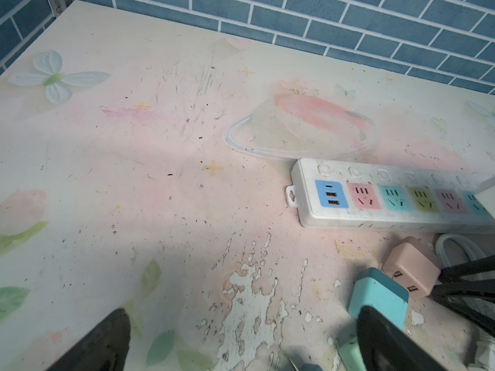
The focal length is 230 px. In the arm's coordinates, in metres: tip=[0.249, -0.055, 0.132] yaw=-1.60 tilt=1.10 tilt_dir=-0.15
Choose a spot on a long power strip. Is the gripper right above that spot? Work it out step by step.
Long power strip: pixel (341, 194)
Where the gripper would land: (210, 334)
Gap right in the picture: about 0.142 m
Gap up in the picture: about 0.129 m
Picture right, in the arm's axes = (cos(yaw), sin(yaw)) = (cos(-1.60), sin(-1.60)) = (-0.029, -1.000)
Picture up, in the arm's axes = (-sin(yaw), cos(yaw)) = (1.000, -0.029)
Move = gap right * picture right + gap up * picture up = 0.142 * (-0.029, -1.000) + 0.129 * (1.000, -0.029) = (0.125, -0.146) m
Goal = tip + move = (0.249, -0.055) + (0.125, -0.146) = (0.374, -0.201) m
Length of the move = sqrt(0.125^2 + (-0.146)^2) = 0.192 m
Lined up (within 0.02 m)? 0.192 >= 0.02, so no
